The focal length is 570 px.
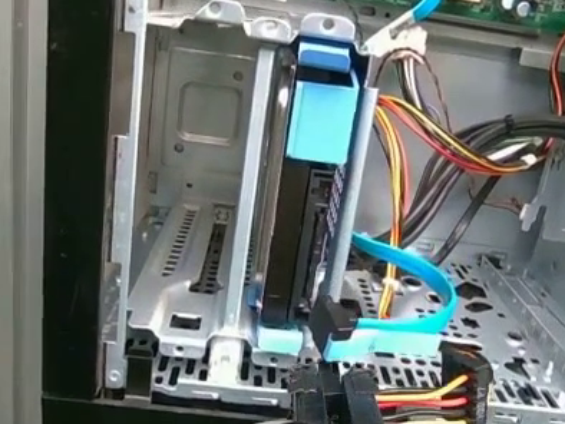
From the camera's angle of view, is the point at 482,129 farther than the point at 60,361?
Yes

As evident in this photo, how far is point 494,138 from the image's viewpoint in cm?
29.4

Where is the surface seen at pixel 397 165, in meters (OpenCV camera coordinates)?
(0.057, -0.023, 0.281)

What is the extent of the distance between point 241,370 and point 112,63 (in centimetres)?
12.4

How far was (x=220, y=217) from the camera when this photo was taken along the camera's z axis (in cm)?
34.0

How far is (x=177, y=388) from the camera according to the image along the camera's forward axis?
211mm

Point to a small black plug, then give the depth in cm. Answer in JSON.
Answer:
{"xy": [331, 320], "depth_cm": 19.0}

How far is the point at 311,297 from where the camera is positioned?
21.6 centimetres

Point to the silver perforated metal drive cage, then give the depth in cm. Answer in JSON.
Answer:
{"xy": [192, 194], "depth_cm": 35.8}

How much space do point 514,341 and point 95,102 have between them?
0.745 feet

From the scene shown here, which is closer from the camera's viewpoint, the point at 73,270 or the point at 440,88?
the point at 73,270

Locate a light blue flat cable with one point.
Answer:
(443, 291)

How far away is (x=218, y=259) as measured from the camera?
0.932ft

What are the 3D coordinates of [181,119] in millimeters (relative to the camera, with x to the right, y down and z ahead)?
(-61, -56, 343)

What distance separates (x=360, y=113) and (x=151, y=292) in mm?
116

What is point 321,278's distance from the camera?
0.214 meters

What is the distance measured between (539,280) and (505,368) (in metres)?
0.116

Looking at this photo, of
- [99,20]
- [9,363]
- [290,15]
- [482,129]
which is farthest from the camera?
[9,363]

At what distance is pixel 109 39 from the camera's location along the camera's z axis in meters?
0.163

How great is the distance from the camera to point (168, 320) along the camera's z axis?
22.7 cm
